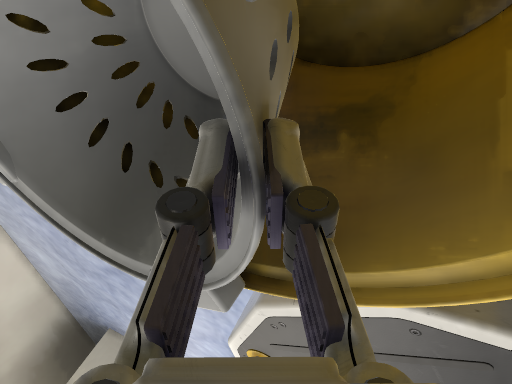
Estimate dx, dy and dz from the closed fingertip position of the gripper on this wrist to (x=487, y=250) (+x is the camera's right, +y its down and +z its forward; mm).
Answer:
(86, 30, -1)

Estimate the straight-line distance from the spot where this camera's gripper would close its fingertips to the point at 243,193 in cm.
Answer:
1.2

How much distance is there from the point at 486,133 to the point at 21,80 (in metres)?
0.27

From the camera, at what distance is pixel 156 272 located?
0.09 meters

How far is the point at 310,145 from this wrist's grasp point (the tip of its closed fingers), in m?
0.17

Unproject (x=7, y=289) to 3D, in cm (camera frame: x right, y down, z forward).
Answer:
(-114.7, 45.0, 171.6)

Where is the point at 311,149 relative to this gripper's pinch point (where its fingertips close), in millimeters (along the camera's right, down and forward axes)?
(46, -24, 154)

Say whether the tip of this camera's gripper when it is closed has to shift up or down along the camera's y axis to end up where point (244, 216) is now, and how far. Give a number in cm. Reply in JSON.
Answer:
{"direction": "down", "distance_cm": 1.8}

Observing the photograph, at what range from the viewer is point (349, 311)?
0.256ft

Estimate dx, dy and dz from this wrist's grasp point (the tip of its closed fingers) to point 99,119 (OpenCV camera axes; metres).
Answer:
(-0.109, -0.043, 0.128)

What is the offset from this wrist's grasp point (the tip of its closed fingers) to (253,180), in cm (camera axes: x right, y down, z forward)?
(0.2, 0.5, -2.2)

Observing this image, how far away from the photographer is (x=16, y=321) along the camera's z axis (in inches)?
72.23

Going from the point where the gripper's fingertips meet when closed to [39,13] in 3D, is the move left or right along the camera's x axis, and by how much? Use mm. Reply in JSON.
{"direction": "left", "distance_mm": 129}

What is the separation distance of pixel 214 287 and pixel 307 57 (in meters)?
0.30

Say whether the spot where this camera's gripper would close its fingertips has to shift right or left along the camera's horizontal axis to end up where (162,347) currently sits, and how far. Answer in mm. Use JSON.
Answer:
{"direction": "left", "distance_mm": 18}

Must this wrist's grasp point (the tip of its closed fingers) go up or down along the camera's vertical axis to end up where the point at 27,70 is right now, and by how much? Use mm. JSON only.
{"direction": "up", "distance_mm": 68}

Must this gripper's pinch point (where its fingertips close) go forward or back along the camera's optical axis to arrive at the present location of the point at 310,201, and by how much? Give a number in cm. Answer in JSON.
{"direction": "back", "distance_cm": 3.4}

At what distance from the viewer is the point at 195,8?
8.7 cm

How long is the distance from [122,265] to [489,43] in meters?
0.29

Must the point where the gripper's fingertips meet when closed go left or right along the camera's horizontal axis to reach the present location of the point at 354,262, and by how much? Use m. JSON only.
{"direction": "right", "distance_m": 0.051}
